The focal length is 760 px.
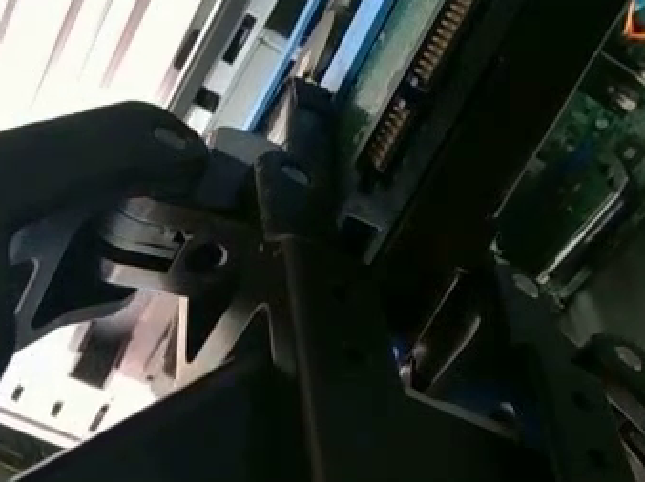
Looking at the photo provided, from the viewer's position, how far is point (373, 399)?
79 mm

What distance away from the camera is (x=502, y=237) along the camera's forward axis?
1.930ft

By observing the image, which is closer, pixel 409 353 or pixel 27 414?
pixel 409 353

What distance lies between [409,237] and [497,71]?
0.093 feet

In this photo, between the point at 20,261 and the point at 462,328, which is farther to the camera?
the point at 462,328

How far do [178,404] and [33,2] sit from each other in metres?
0.52

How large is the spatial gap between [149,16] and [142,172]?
1.500ft

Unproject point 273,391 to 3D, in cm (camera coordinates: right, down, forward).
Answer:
(-0.5, 1.6, 8.2)

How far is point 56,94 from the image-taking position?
55.7 centimetres

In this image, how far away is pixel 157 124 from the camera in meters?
0.11

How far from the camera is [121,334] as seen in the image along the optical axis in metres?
0.68

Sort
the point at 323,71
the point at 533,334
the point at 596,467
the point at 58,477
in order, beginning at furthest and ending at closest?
the point at 323,71 → the point at 533,334 → the point at 596,467 → the point at 58,477

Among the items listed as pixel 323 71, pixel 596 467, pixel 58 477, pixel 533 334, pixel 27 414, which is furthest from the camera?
pixel 27 414

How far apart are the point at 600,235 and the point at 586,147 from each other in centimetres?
7.9

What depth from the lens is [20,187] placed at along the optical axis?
0.09 meters

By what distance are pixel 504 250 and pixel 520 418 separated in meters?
0.50

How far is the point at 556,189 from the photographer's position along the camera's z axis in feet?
1.80

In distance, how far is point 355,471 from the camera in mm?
70

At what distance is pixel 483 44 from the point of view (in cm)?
10.9

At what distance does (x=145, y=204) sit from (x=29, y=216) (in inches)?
0.84

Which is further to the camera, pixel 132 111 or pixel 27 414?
pixel 27 414

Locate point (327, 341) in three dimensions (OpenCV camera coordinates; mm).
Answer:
(1, 11, 83)

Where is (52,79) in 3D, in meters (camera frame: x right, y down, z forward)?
(-0.199, -0.120, 0.551)
